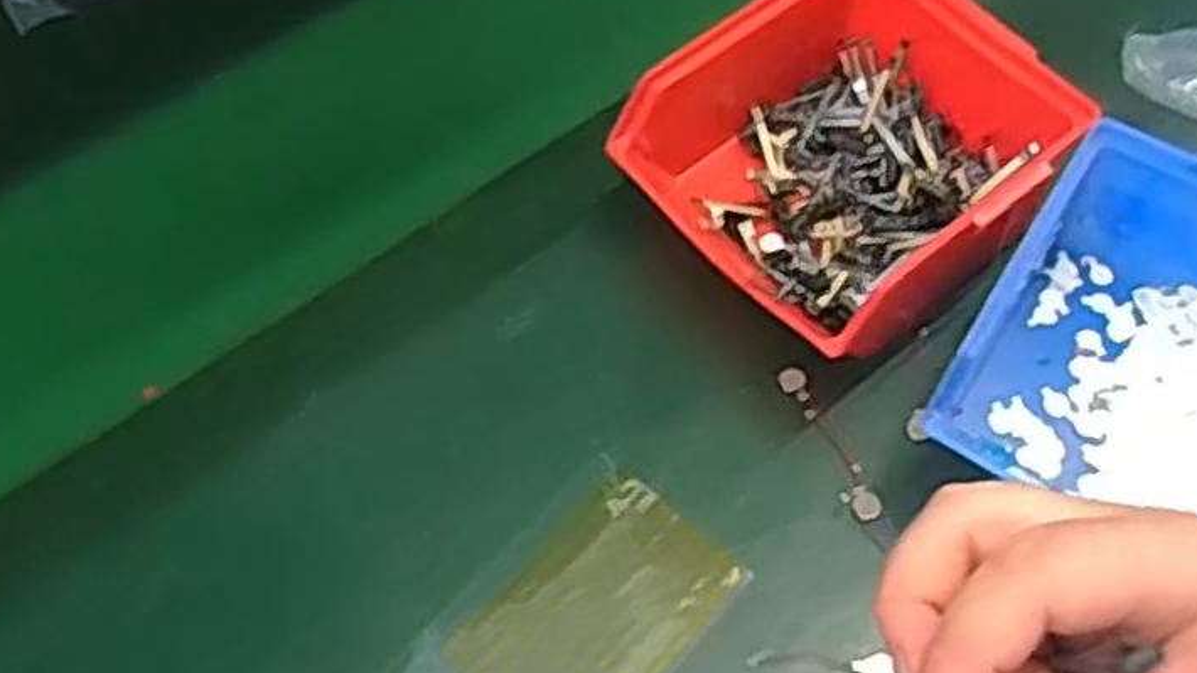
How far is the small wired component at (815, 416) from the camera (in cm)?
43.7
